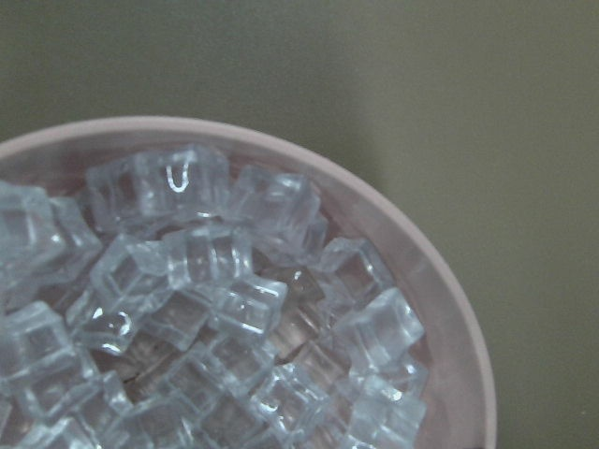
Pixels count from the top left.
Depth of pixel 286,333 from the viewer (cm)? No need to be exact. About 18 cm.
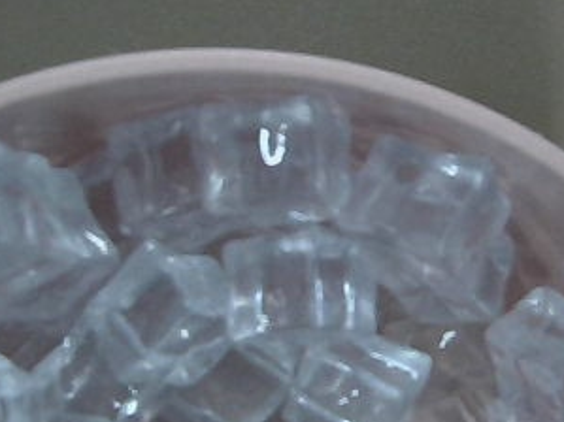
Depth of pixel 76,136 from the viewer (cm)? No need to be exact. About 16 cm.
